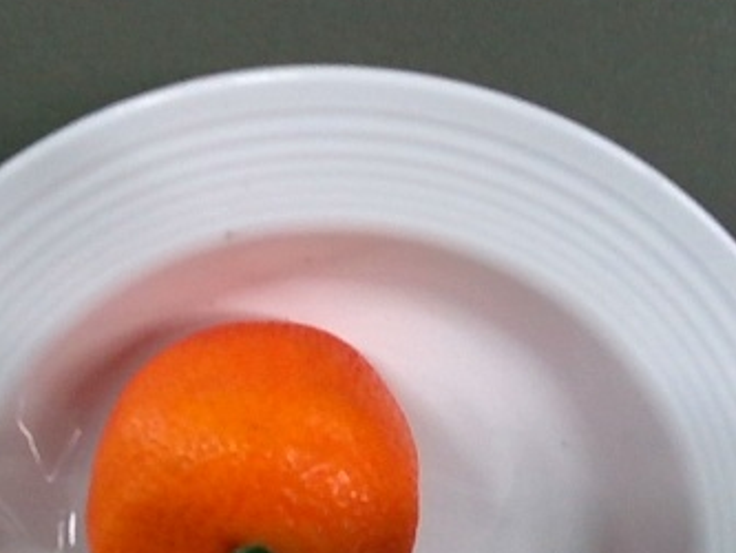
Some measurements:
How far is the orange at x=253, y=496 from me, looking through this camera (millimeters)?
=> 143 millimeters
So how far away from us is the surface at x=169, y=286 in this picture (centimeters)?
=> 18.0 centimeters
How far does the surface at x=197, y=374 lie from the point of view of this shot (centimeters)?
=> 15.5 centimeters
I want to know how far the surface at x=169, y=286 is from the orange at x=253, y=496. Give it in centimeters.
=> 5.6 centimeters
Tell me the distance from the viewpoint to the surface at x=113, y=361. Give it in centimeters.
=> 18.7 centimeters
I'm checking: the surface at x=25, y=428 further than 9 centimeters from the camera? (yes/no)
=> Yes
